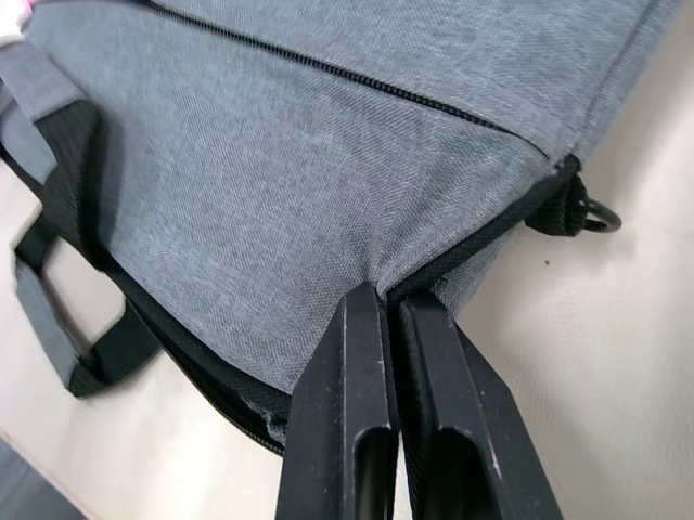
Please compute the straight-line distance between the spot at pixel (425, 236) and the bag @ (467, 244).
About 0.009 m.
Please compute the straight-line distance between the spot at pixel (205, 326) and the spot at pixel (434, 319).
About 0.067 m.
Please compute the straight-line distance between the spot at pixel (595, 267) and the spot at pixel (143, 456).
About 0.178 m.
Please compute the straight-line distance between the spot at pixel (177, 170) and the spot at pixel (288, 206).
About 0.044 m.
So how far away from us is the bag @ (467, 244) in this picture?
About 0.084 m.
Give me the depth of the spot at pixel (177, 170).
About 0.127 m.
Need depth of the spot at pixel (143, 456) from the camera.
About 0.170 m.
depth check: the spot at pixel (288, 206) vs the spot at pixel (434, 319), which is farther
The spot at pixel (288, 206).
